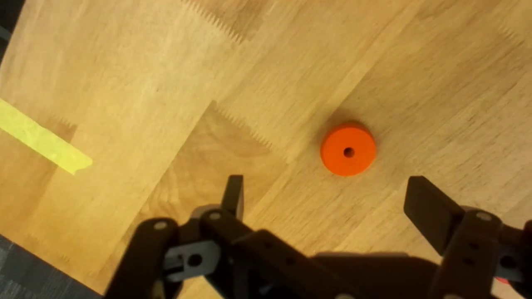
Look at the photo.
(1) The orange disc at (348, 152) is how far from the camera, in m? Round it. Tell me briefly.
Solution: Measured from the camera, the orange disc at (348, 152) is 0.21 metres away.
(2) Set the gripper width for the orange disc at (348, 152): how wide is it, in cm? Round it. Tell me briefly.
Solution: A grasp on the orange disc at (348, 152) requires a jaw opening of about 4 centimetres.
